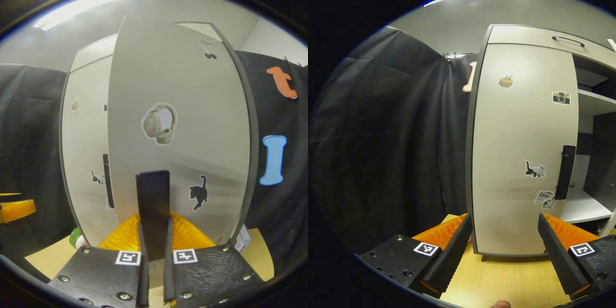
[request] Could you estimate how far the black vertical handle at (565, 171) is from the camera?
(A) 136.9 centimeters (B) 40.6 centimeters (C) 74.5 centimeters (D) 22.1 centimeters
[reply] D
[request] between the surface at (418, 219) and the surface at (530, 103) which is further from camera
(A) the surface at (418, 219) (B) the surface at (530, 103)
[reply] A
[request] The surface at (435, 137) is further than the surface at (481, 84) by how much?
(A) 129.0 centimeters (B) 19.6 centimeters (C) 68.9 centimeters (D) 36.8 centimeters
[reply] C
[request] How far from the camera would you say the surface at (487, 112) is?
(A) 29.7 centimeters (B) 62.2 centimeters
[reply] A
